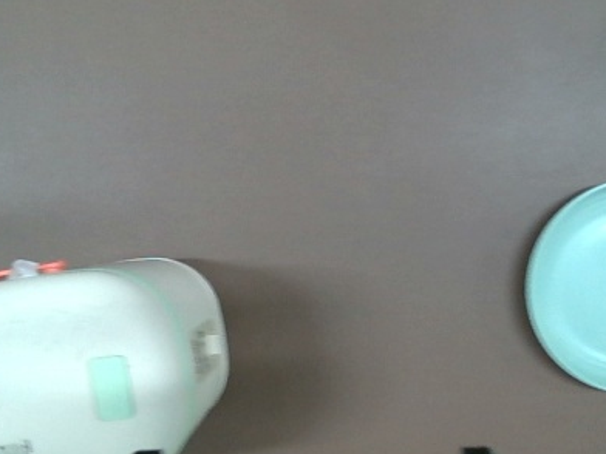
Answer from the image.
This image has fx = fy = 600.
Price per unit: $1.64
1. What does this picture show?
It shows a rounded white object with pale green details and a light turquoise round dish on a plain grey-brown surface.
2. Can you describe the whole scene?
A rounded white object with a pale green patch on it sits at the lower left, with something orange showing at its upper edge. At the right edge is part of a light turquoise round dish, and most of the plain grey-brown surface between them is empty. Small dark tips show along the bottom edge, probably from the gripper.
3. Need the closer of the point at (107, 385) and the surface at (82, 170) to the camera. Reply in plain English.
Between the point at (107, 385) and the surface at (82, 170), the lens is nearest to the point at (107, 385).
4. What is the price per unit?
The price per unit is $1.64.
